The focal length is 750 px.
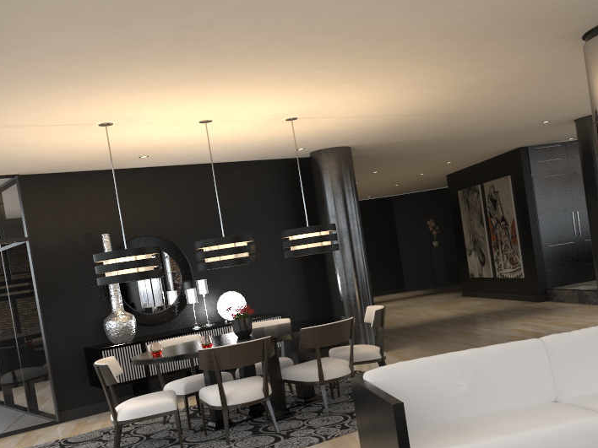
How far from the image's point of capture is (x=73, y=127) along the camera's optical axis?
6.34 metres

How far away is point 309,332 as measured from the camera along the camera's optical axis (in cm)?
630

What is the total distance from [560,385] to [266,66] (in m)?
2.91

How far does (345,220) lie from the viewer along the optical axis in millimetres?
9599

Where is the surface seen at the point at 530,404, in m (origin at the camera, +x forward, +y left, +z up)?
(3.69, -1.18, -0.92)

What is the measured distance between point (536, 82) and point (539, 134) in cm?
452

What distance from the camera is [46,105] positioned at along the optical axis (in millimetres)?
5502

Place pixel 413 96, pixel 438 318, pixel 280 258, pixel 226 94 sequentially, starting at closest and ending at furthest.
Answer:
pixel 226 94 < pixel 413 96 < pixel 280 258 < pixel 438 318

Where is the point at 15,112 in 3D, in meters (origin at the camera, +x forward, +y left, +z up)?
(5.57, 2.03, 0.79)

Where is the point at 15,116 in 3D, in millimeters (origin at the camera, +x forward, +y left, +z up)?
(5671, 2067, 781)

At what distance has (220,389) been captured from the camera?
19.3 feet

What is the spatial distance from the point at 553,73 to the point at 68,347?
580 centimetres

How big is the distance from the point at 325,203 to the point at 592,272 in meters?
5.95

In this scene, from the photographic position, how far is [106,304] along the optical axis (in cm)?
860

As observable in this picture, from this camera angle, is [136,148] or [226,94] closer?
[226,94]

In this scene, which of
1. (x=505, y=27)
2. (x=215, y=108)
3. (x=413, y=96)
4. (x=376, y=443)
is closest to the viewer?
(x=376, y=443)

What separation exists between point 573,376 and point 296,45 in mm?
2642

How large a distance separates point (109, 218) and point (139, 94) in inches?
137

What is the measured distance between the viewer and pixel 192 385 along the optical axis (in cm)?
669

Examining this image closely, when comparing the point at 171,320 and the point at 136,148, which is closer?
the point at 136,148

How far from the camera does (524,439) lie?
306 cm

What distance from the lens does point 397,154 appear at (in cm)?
1146

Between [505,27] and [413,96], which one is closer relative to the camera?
[505,27]
